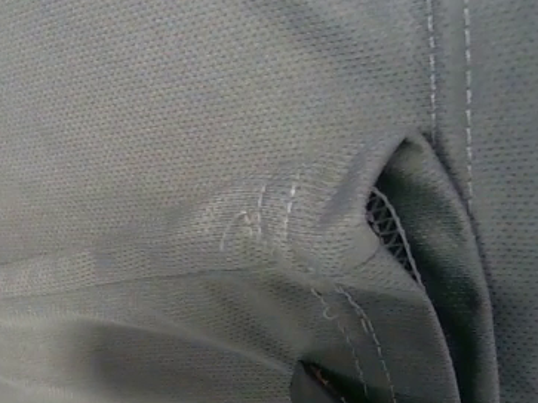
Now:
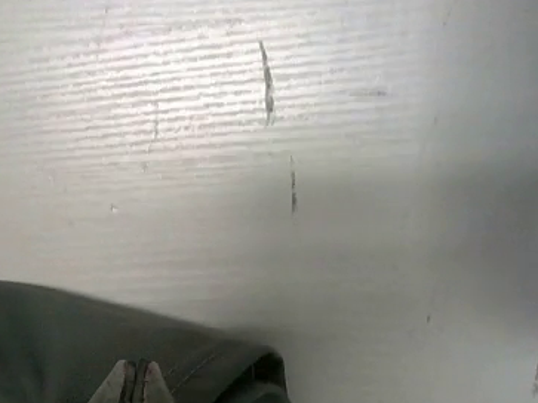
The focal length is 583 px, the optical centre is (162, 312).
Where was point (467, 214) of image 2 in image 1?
out of view
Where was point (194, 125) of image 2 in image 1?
out of view
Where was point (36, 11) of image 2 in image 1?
out of view
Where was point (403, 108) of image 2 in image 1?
out of view
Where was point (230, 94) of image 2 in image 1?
out of view
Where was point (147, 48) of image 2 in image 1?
out of view
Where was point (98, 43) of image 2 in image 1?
out of view
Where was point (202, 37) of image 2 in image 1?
out of view
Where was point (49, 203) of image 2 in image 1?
out of view
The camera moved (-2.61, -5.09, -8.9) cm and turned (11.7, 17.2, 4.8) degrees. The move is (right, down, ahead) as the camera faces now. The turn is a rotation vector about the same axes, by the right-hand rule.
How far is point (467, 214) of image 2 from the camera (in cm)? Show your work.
In image 1: out of view, so can't triangulate
Estimated depth: about 18.8 cm
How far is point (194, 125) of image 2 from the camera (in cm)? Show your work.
In image 1: out of view, so can't triangulate
Estimated depth: about 19.6 cm
